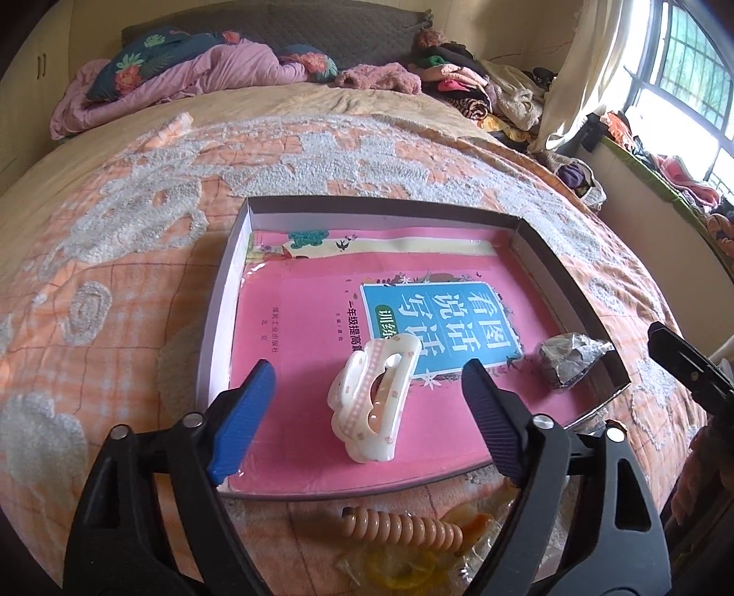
The estimated depth of the shallow box at (542, 256) from the camera is 26.4 centimeters.
Comparing pixel (405, 217) and pixel (487, 108), the smaller distance from the camera belongs to pixel (405, 217).
The z-distance from the camera to pixel (291, 257) is 23.3 centimeters.
